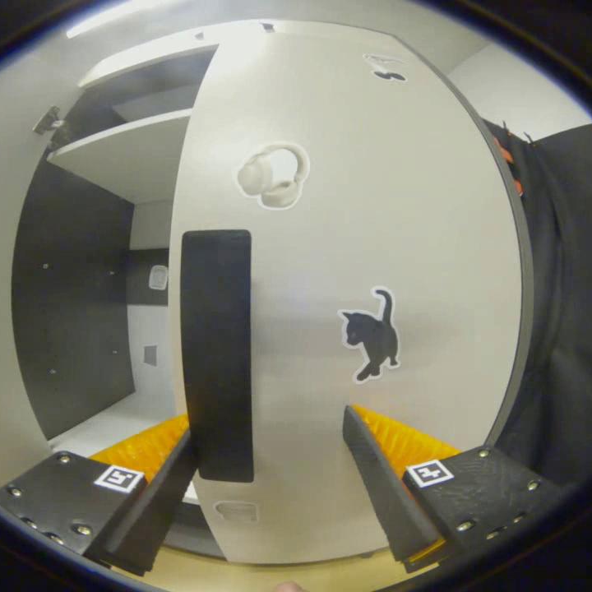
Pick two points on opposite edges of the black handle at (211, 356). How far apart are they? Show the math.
Physical size ~ 3.0 cm
Opposite edges: (181, 356), (250, 356)
Apparent size = 250 - 181 = 69 px
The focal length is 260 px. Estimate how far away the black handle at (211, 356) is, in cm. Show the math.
Distance = focal length * physical size / apparent size = 260 * 3.0 / 69 = 11.3 cm
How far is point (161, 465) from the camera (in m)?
0.08
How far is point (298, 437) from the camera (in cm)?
14.0
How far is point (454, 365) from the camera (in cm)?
13.4
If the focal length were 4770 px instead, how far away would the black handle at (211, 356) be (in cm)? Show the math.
Distance = focal length * physical size / apparent size = 4770 * 3.0 / 69 = 207.4 cm
